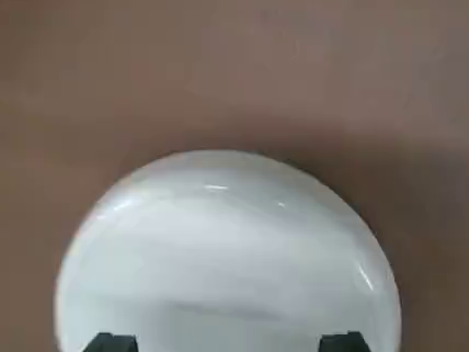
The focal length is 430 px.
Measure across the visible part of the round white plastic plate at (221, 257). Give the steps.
Actual span ≈ 16.9 cm
Opposite edges: (56, 308), (399, 308)
Span in the image = 399 − 56 = 343 px
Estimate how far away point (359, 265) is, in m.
0.183
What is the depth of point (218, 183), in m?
0.184
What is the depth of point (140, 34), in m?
0.205
